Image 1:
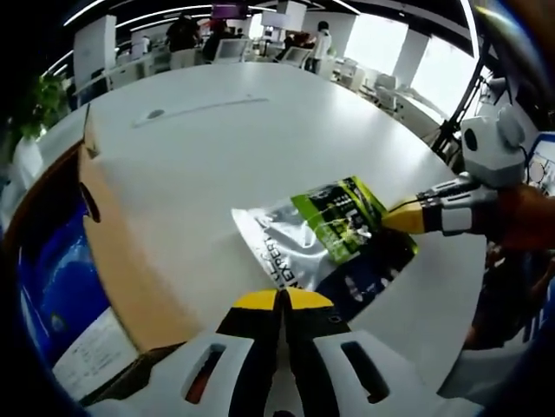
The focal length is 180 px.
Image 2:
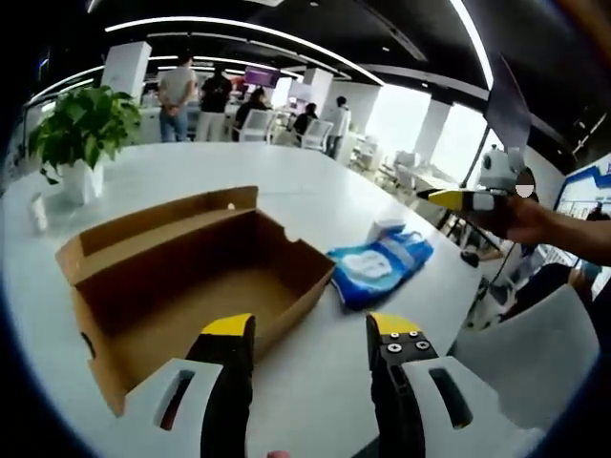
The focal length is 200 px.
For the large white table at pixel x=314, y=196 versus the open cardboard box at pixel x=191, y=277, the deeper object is the large white table.
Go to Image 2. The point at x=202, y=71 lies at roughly 389.5 cm from the camera.
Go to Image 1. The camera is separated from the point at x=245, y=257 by 14.3 cm.
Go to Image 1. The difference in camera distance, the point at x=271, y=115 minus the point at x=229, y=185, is 11.6 cm.
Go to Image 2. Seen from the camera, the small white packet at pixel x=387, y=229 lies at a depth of 44.8 cm.
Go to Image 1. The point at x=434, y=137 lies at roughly 131.8 cm from the camera.
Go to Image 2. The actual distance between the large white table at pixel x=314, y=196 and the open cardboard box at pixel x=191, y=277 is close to 45.2 cm.
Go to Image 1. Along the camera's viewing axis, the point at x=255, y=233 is 14.1 cm out.
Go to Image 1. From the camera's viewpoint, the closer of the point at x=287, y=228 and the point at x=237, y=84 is the point at x=287, y=228.
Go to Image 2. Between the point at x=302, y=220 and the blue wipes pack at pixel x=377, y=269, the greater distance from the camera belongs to the point at x=302, y=220.
